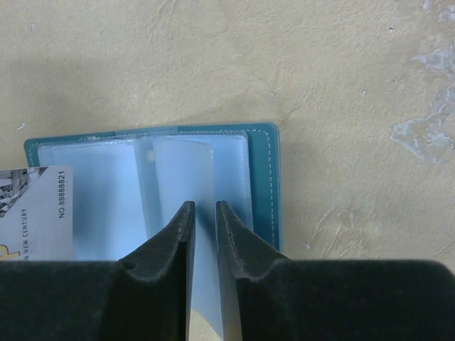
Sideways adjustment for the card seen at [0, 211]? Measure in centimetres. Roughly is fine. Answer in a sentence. Relative to the jaws, the side-to-side position of the card seen at [0, 211] is 9 centimetres to the left.
